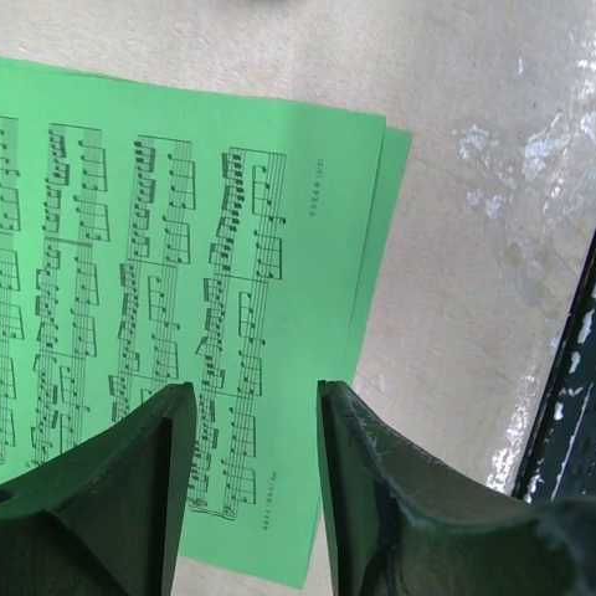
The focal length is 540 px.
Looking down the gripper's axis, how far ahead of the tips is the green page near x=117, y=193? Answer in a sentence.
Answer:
Along the gripper's pointing direction, the green page near x=117, y=193 lies ahead of the fingertips by 4.2 inches.
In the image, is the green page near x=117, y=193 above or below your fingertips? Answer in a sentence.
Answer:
In the image, the green page near x=117, y=193 is above the fingertips.
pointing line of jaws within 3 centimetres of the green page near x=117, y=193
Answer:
No.
